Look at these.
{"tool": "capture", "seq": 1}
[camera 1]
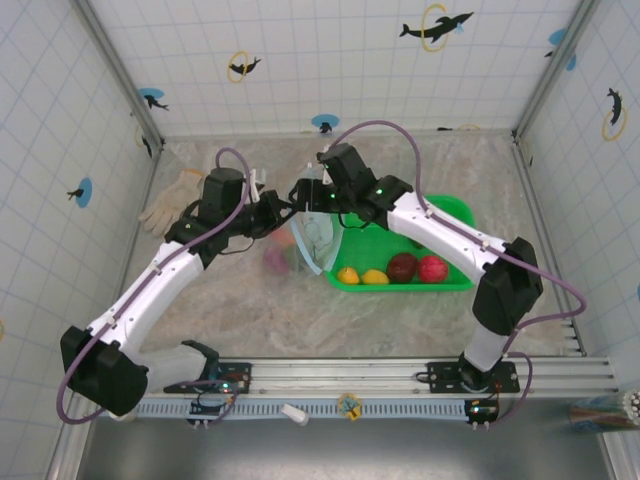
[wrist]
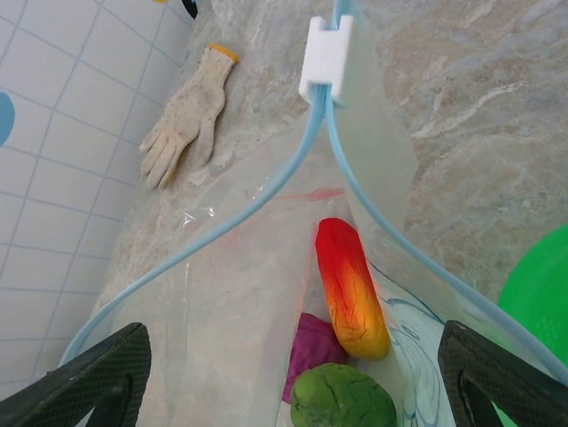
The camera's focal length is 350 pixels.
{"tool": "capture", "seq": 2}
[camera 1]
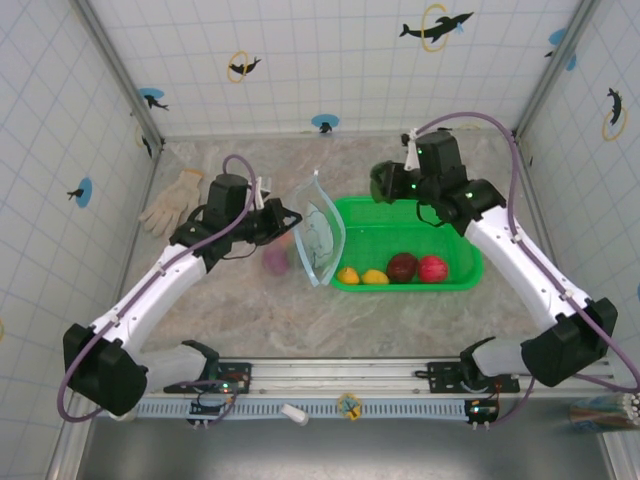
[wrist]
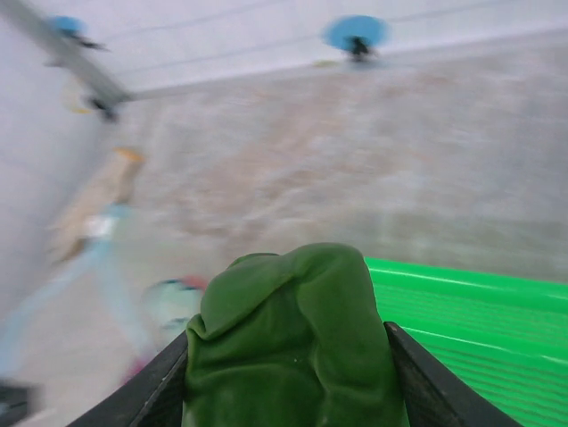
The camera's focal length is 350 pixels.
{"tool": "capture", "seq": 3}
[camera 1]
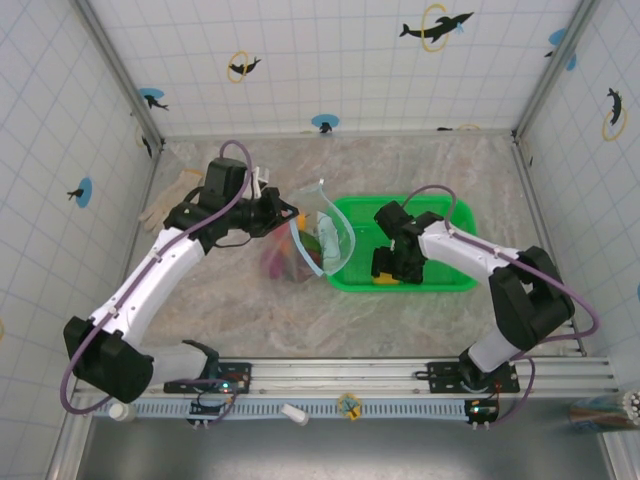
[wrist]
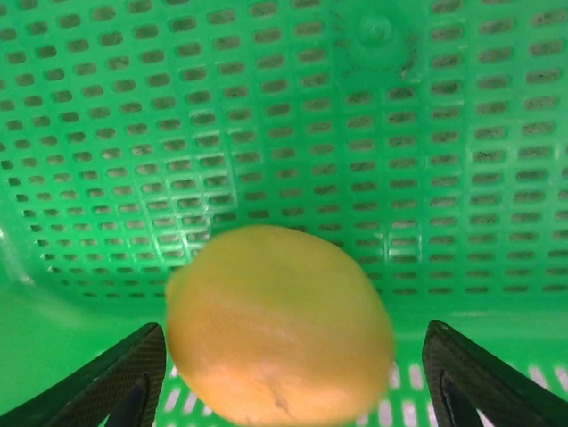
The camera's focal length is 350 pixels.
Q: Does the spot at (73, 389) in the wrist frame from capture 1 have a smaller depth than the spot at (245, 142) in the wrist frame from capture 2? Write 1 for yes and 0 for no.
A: 1
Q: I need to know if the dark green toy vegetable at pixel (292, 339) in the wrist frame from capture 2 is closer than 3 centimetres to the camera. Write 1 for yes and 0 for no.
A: 0
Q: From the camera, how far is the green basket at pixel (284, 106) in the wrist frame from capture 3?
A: 10.3 centimetres.
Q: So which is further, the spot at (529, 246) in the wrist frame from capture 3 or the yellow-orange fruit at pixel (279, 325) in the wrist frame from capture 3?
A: The spot at (529, 246) in the wrist frame from capture 3.
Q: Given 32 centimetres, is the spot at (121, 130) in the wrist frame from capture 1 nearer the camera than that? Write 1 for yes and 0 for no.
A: 0
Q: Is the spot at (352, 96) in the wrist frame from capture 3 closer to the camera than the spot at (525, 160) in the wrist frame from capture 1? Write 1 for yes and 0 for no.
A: 1
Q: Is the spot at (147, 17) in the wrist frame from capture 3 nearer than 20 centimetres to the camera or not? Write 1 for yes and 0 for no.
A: 1
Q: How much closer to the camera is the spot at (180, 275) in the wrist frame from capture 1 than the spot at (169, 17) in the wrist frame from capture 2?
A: 11.1 centimetres.
